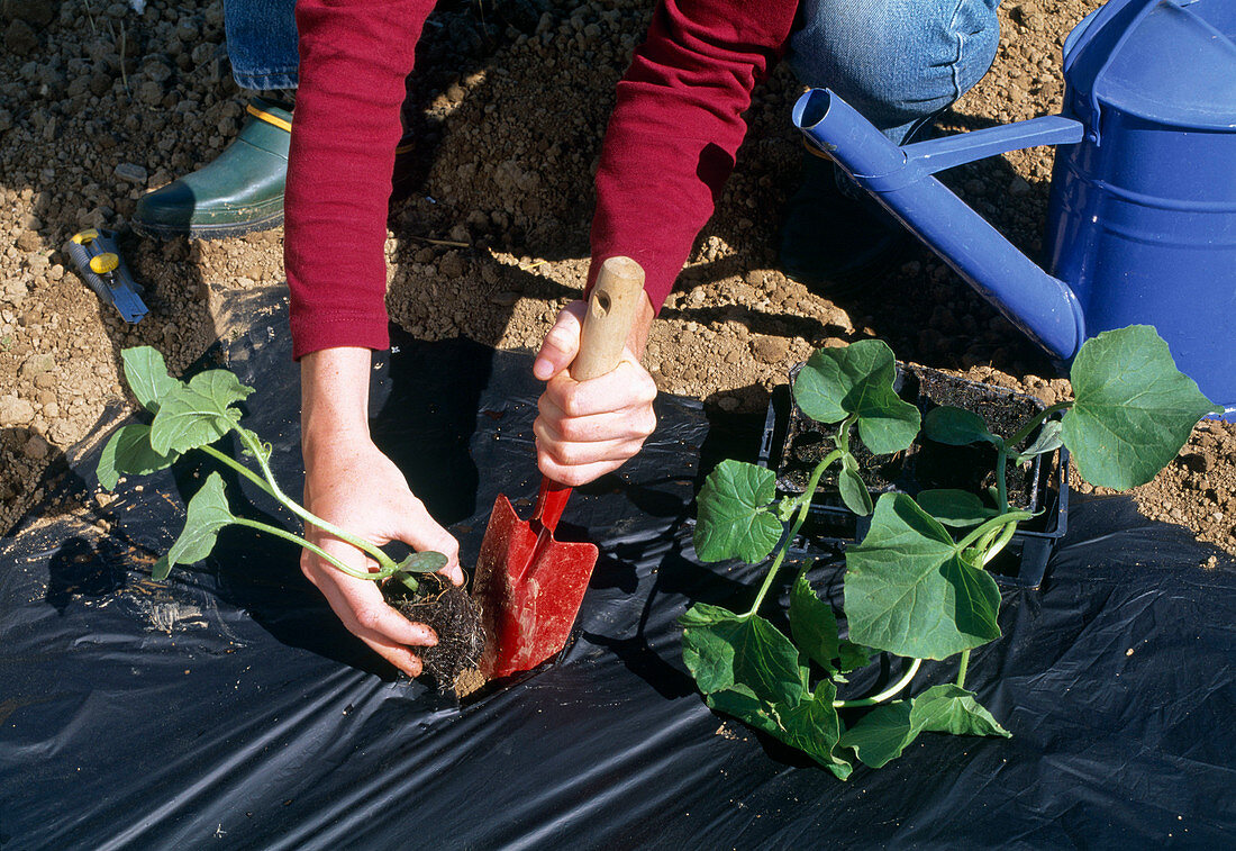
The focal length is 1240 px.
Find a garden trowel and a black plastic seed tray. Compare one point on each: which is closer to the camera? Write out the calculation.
Garden trowel: at (529, 551), depth ≈ 73.5 cm
Black plastic seed tray: at (907, 468), depth ≈ 82.0 cm
Compare the depths: 73.5 < 82.0
Answer: garden trowel
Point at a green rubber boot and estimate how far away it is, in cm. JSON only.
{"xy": [227, 184], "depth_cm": 96.7}
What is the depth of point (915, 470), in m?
0.817
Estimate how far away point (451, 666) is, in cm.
71.1
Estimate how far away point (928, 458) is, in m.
0.822
